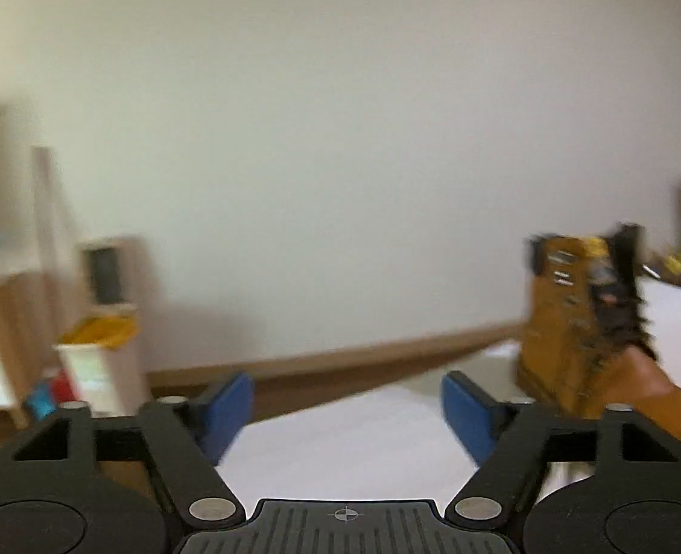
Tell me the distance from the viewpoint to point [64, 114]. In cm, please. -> That's 137.9 centimeters.
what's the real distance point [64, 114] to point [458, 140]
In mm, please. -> About 1522 millimeters, straight-line.
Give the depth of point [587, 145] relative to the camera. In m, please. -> Close to 1.717 meters.
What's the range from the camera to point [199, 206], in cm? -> Roughly 156.7 centimeters from the viewpoint.
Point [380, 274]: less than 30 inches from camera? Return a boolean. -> false
